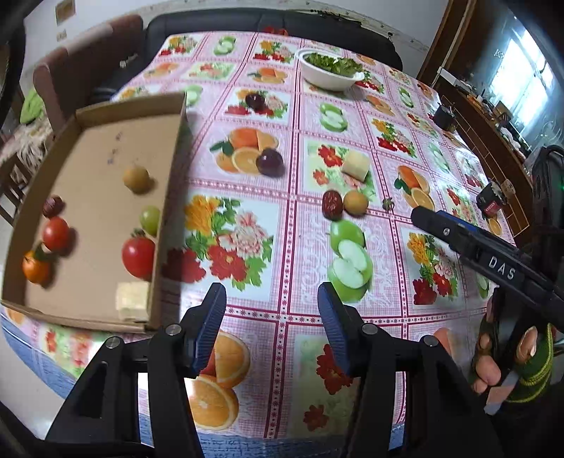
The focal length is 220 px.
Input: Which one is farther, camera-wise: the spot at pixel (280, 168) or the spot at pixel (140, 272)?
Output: spot at pixel (280, 168)
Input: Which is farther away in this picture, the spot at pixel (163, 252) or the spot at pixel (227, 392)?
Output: spot at pixel (163, 252)
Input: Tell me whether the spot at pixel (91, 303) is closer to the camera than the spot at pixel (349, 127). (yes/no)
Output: Yes.
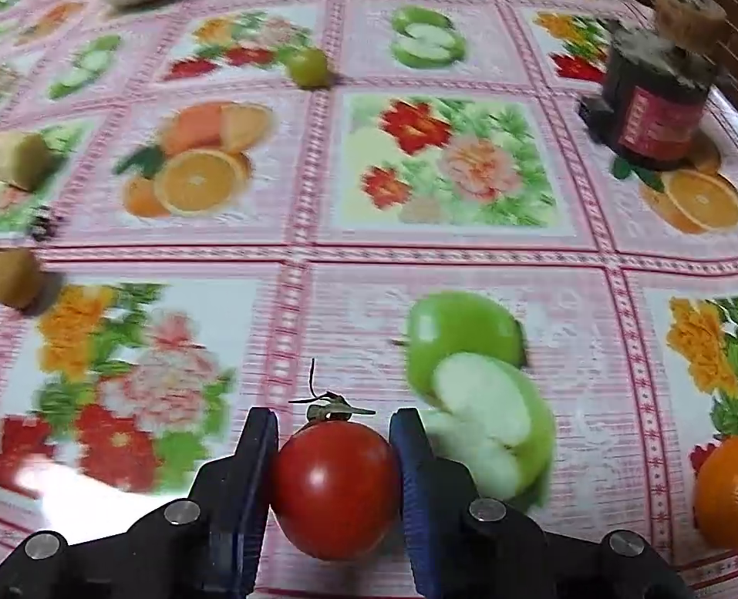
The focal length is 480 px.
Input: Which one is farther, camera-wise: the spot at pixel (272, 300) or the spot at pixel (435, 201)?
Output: spot at pixel (435, 201)
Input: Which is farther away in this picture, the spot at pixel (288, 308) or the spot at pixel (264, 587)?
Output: spot at pixel (288, 308)
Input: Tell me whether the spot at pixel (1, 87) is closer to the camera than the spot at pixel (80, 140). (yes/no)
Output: No.
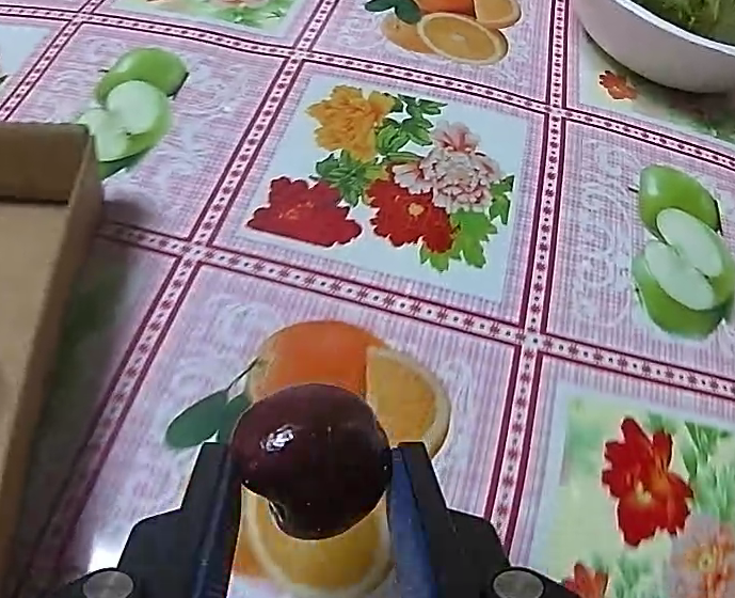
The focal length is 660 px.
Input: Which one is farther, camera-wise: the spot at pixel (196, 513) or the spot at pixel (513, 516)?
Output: spot at pixel (513, 516)
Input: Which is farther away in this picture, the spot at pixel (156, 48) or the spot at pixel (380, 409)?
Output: spot at pixel (156, 48)
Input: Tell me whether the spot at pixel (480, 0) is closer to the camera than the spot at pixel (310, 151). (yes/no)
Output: No.
